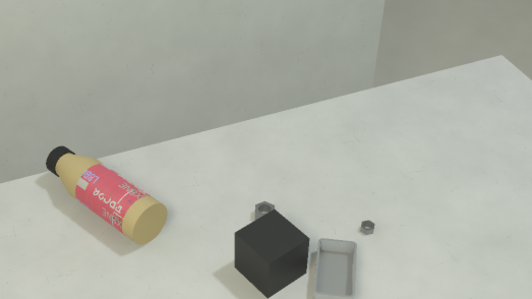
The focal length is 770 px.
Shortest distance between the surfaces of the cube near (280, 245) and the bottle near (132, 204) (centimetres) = 8
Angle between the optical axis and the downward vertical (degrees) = 49
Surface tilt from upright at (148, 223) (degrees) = 0
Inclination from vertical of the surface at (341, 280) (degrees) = 90
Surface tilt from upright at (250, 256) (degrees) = 0
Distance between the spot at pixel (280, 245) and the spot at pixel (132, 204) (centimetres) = 15
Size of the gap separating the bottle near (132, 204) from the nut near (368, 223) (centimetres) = 19
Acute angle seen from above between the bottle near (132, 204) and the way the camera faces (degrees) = 51
